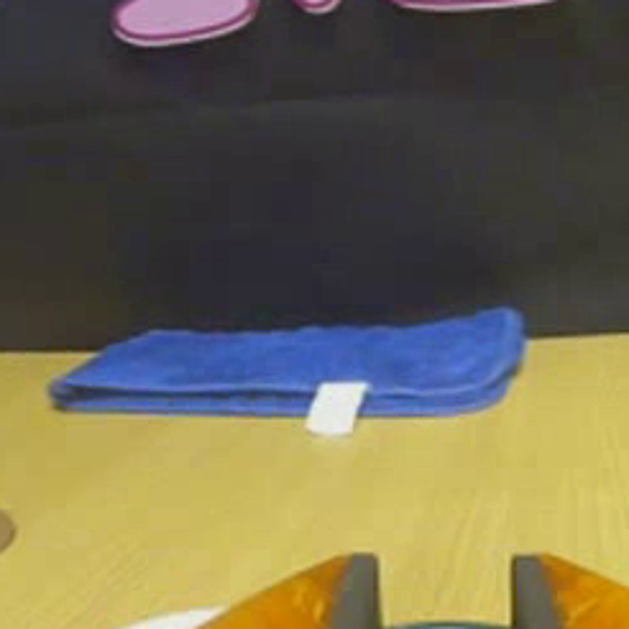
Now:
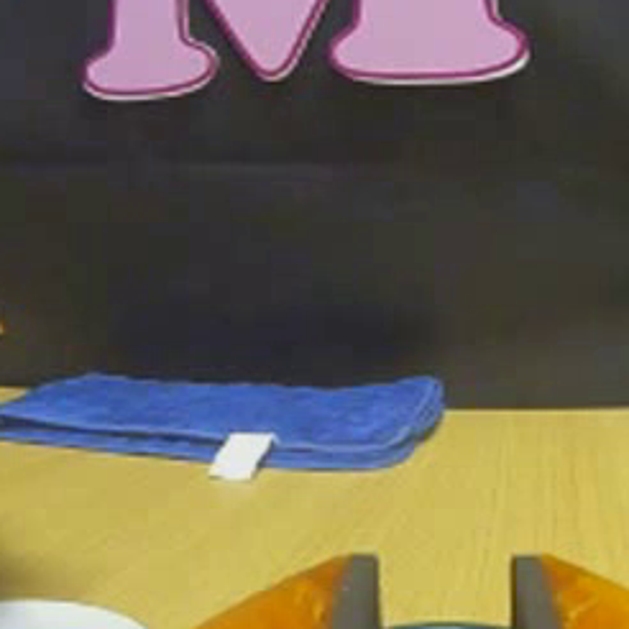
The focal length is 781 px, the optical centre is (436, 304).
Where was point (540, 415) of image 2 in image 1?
[623, 339]
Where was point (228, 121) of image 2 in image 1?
[275, 59]
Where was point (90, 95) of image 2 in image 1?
[124, 42]
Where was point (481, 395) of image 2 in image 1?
[561, 323]
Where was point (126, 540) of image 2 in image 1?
[239, 516]
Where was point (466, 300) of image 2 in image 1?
[540, 226]
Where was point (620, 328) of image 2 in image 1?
out of view
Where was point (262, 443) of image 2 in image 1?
[355, 392]
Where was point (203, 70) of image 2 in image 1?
[243, 8]
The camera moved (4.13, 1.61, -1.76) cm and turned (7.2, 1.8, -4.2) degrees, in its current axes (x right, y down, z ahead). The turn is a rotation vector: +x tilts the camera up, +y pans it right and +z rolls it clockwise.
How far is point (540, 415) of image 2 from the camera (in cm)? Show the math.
In image 1: (623, 339)
Lens distortion: too large to triangulate
Depth ≈ 63.8 cm
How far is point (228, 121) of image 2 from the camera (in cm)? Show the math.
In image 1: (275, 59)
Lens distortion: too large to triangulate
Depth ≈ 59.7 cm
